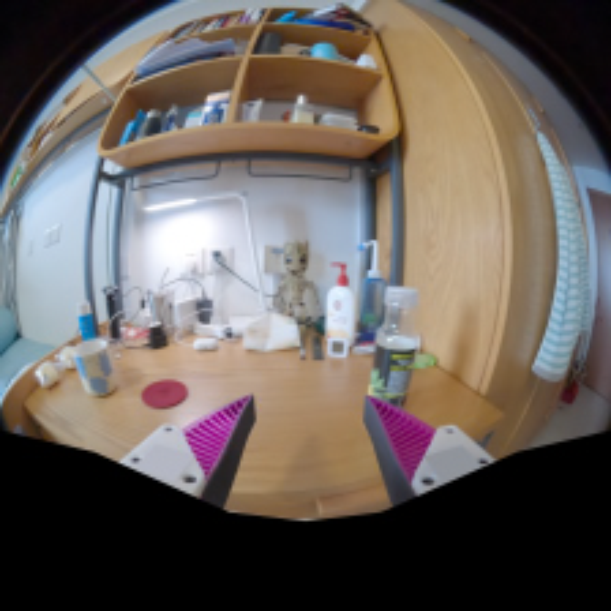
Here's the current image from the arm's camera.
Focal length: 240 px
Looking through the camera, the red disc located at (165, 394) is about three hundred twenty-five millimetres away.
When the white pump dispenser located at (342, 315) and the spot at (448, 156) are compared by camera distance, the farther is the white pump dispenser located at (342, 315).
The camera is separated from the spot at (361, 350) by five hundred thirty-one millimetres.
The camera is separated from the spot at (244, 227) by seven hundred two millimetres.
